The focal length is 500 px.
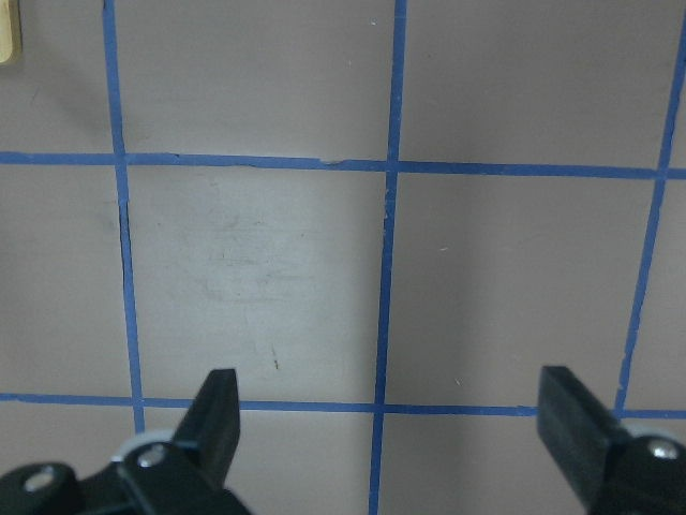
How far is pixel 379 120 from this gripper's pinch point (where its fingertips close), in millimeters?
313

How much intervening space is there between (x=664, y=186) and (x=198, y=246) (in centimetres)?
42.2

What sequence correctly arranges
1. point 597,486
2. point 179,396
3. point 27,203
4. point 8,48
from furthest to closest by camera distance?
point 179,396, point 27,203, point 8,48, point 597,486

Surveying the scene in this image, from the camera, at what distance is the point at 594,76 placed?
1.390 feet

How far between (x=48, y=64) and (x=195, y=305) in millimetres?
239

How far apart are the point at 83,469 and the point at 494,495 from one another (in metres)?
0.43

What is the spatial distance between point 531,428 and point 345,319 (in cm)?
22.0

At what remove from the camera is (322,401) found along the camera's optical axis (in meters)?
0.50

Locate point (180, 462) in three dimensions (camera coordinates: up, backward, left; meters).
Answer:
(-0.041, -0.098, 0.034)

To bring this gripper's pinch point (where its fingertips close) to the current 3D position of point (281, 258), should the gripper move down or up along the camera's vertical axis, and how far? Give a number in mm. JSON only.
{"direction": "up", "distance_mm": 37}

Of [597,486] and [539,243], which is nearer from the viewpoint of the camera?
[597,486]

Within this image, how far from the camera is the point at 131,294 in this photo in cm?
46.8

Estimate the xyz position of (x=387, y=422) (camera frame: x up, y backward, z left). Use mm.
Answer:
(-166, -501, -36)

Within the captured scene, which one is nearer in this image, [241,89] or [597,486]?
[597,486]

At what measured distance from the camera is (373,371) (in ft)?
1.60

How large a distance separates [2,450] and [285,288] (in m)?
0.34

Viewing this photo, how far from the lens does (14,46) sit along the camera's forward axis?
1.343 feet

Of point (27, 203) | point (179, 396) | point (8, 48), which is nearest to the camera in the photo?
point (8, 48)

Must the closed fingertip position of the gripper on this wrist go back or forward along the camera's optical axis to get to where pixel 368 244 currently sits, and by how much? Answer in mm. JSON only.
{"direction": "forward", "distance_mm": 298}

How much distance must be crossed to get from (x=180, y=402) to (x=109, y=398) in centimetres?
7.0

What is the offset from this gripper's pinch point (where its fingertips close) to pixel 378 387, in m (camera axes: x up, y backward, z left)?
(-0.091, -0.333, -0.015)

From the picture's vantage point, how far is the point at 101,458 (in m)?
0.51

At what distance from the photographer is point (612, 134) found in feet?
1.43

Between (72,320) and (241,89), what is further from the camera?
(72,320)

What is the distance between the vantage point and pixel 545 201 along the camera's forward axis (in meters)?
0.45

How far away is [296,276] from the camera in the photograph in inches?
18.29

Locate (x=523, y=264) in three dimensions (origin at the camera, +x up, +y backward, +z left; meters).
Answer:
(-0.008, -0.463, -0.158)
